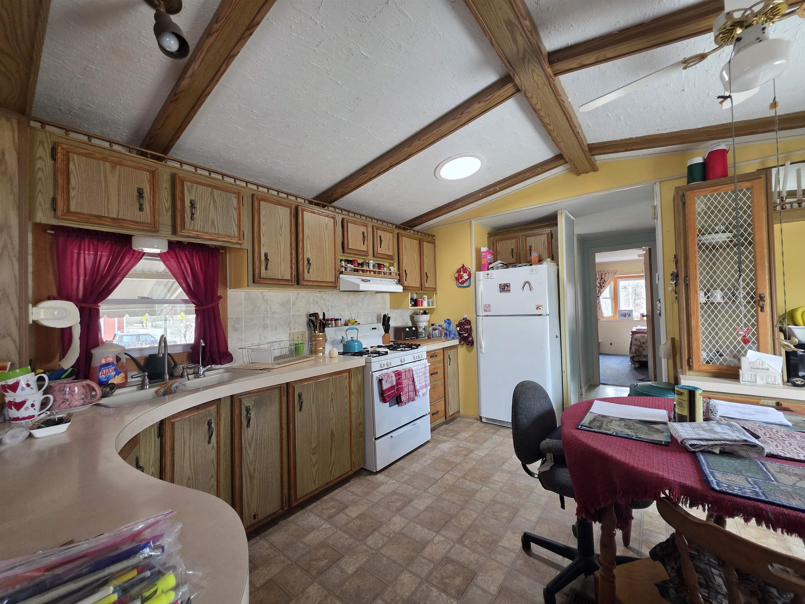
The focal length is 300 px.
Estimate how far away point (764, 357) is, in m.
1.854
